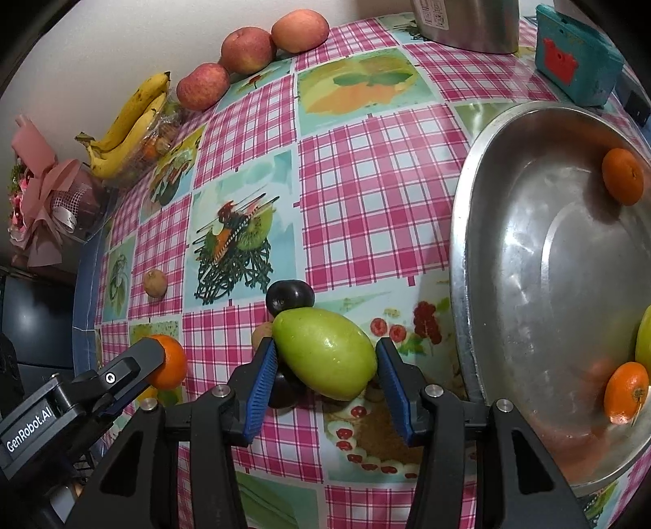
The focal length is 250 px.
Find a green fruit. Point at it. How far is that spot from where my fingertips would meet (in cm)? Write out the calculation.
Where the fingertips would meet: at (326, 348), depth: about 12.9 cm
Green fruit: at (322, 346), depth: about 10.1 cm
Ahead = object depth - fingertip depth = 10.1 - 12.9 = -2.8 cm
Right of the fingertips: about -0.2 cm
Down from the fingertips: about -0.9 cm
Straight-line distance = sqrt(ahead^2 + right^2 + down^2) = sqrt((-2.8)^2 + (-0.2)^2 + (-0.9)^2) = 2.9 cm
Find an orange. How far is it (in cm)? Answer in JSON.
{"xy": [173, 372], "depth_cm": 12.0}
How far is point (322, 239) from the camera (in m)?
0.15
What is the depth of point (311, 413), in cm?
13.3
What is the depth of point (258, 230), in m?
0.17
